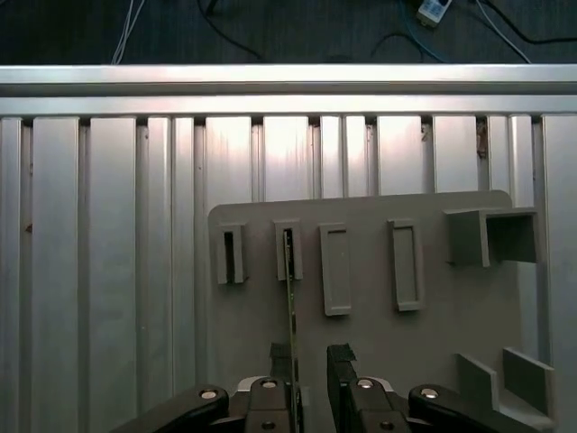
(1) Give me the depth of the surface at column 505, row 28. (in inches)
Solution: 44.1 inches.
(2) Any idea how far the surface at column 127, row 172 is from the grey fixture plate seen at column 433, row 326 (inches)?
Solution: 9.2 inches.
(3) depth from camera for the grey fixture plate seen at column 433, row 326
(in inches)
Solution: 9.4 inches.
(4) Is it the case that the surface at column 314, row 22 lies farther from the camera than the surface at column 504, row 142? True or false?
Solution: True.
